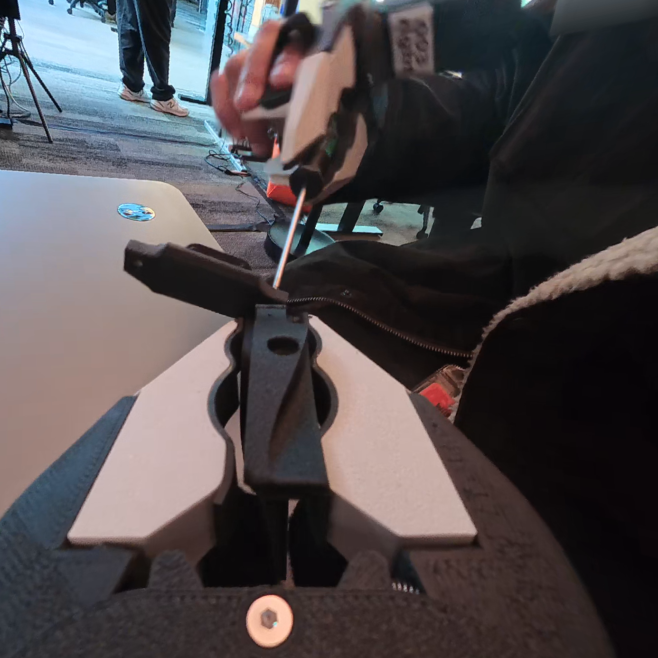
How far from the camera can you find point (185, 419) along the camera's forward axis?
0.081 m

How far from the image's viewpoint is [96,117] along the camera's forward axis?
241.6cm

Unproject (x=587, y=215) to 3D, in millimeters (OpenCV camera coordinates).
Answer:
(177, -77, 305)

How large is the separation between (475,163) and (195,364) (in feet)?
1.397

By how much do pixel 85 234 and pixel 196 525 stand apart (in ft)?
1.100

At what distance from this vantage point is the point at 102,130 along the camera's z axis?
7.496ft

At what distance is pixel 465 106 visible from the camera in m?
0.404

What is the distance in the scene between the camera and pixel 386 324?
33.5 centimetres

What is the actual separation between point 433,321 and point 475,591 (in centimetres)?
30.7

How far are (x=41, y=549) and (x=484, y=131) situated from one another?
1.558ft

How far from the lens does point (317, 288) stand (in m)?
0.358

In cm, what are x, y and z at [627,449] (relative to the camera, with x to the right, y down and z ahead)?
(18.1, 7.7, 26.1)

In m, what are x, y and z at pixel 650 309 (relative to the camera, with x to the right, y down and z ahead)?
(0.168, -0.008, 0.232)

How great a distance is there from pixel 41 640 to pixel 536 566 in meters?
0.071

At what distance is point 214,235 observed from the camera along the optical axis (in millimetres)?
1805

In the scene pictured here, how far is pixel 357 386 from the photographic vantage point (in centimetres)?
9.8

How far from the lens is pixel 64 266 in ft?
0.893

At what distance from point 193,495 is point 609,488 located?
297mm
